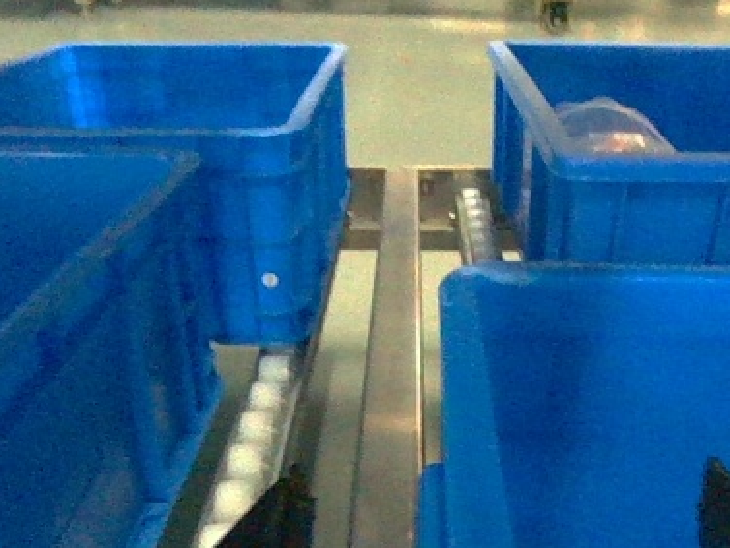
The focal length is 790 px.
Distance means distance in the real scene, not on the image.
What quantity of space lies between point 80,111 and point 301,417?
54.5 centimetres

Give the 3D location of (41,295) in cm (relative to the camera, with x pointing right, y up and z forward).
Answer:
(-12.1, -0.9, 30.7)

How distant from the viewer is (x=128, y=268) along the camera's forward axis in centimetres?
37.8

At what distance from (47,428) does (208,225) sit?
259 mm

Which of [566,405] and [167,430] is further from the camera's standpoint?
[167,430]

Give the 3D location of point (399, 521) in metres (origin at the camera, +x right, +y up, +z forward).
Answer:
(0.019, -0.136, 0.419)

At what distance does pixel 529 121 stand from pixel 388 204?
0.991 ft

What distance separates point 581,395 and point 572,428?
1.7 centimetres

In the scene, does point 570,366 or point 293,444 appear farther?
point 293,444

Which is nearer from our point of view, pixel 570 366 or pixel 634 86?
pixel 570 366

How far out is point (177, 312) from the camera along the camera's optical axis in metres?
0.451

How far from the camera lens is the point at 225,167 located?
20.59 inches

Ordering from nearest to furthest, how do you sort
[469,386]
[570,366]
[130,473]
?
[469,386], [570,366], [130,473]

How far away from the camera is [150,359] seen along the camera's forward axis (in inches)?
16.34

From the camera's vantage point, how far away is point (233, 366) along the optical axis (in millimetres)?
609

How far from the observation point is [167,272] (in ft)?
1.432

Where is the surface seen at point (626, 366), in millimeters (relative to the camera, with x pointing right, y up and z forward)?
(114, -40, 328)

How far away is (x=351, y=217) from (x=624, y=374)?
659 mm

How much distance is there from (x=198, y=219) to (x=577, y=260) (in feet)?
0.829

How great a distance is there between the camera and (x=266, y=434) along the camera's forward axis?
51.1cm

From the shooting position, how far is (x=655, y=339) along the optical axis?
0.323 metres

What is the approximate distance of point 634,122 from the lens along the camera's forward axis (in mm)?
669

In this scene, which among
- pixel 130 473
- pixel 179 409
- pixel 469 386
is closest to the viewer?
pixel 469 386
